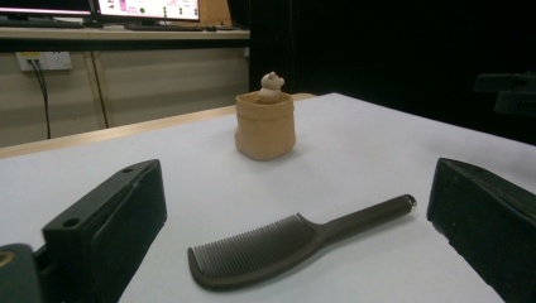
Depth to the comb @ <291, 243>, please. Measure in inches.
roughly 8.9in
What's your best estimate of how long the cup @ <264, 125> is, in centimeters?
roughly 11.6cm
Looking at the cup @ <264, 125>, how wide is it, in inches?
roughly 2.9in
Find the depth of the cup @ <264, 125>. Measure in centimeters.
roughly 33.9cm
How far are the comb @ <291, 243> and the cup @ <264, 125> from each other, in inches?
roughly 6.2in
